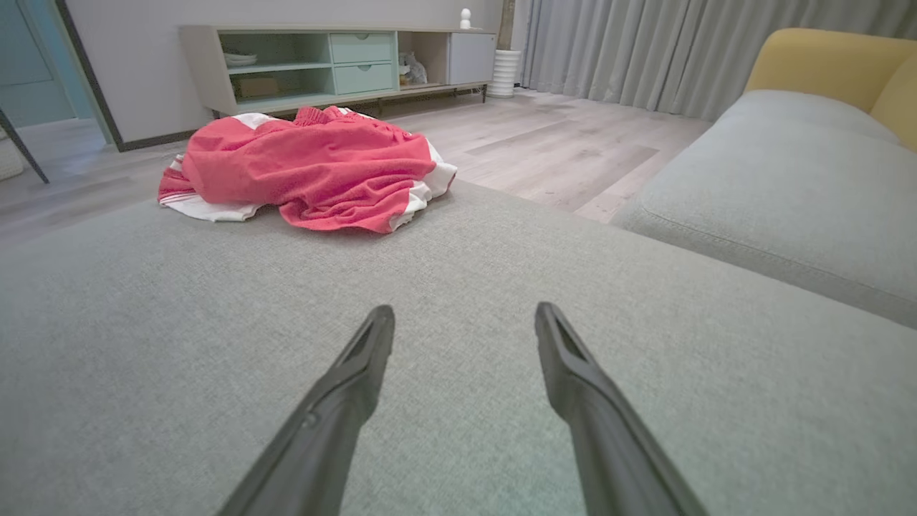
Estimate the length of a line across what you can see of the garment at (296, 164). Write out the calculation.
Physical span ~ 25.3 cm
Opposite edges: (184, 154), (451, 180)
Span in the image = sqrt((451 - 184)**2 + (180 - 154)**2) = 268 px
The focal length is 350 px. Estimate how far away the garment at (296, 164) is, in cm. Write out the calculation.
Depth = focal length * physical span / span in the image = 350 * 25.3 / 268 = 33.0 cm
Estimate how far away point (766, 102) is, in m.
1.388
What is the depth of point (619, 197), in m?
1.407
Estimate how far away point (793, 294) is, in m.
0.269
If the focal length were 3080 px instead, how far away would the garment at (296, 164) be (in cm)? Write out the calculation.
Depth = focal length * physical span / span in the image = 3080 * 25.3 / 268 = 290.8 cm
